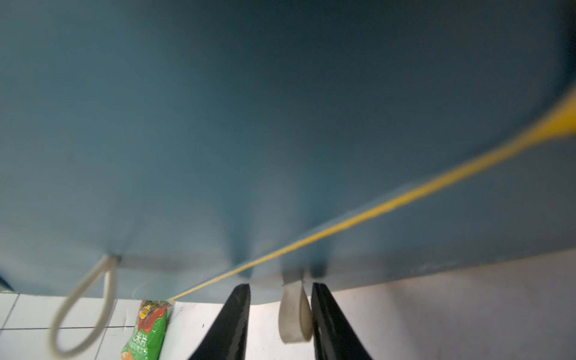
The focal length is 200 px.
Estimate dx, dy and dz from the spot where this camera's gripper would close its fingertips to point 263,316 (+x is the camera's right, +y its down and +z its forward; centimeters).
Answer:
(-1.6, 5.7, 7.5)

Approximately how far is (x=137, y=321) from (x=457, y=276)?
1.832ft

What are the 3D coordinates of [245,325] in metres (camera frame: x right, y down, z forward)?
(-0.015, 0.059, 0.087)

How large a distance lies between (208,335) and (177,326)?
0.378 m

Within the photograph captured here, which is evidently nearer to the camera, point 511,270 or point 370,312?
point 511,270

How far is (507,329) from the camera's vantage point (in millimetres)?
67

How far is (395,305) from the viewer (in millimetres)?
95

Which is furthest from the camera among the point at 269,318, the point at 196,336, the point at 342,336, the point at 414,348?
the point at 196,336

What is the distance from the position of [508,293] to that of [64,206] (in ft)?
0.427

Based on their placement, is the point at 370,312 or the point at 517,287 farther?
the point at 370,312

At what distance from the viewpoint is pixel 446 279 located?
8.3 cm

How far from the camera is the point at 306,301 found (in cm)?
9.3

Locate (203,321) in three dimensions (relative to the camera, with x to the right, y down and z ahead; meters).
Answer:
(-0.103, 0.175, 0.267)

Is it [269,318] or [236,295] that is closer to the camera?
[236,295]

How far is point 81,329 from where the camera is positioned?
1.527ft

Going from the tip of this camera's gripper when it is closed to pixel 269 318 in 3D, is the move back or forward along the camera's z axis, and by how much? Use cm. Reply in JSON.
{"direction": "forward", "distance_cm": 6.9}

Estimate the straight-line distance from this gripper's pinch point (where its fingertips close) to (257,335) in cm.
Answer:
10.4

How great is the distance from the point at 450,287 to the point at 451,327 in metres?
0.014

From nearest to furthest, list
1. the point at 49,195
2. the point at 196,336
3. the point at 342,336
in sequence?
the point at 49,195, the point at 342,336, the point at 196,336

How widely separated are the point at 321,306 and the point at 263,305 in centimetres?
11.3

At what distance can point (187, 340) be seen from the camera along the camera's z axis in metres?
0.291

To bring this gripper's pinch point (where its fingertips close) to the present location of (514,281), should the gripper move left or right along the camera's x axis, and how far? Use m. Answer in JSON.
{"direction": "right", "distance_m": 0.079}

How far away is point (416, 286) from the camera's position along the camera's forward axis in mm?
91

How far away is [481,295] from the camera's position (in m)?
0.074

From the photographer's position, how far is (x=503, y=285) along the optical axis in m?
0.070

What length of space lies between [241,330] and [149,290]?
0.069 m

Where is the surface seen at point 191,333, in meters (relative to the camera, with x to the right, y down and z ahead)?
(-0.127, 0.204, 0.286)
